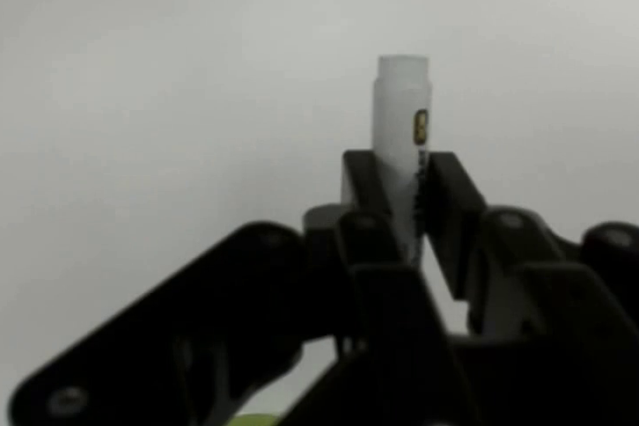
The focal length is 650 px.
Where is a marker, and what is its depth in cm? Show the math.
Pixel: (403, 89)
Opposite edges: (377, 158), (427, 161)
Size in the image = sqrt((427 - 377)**2 + (161 - 158)**2) = 50 px
Physical size ~ 1.2 cm
Distance from the camera = focal length * physical size / size in the image = 650 * 1.2 / 50 = 15.6 cm
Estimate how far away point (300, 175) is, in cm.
33.4
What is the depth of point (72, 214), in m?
0.326
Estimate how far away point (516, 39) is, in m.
0.341
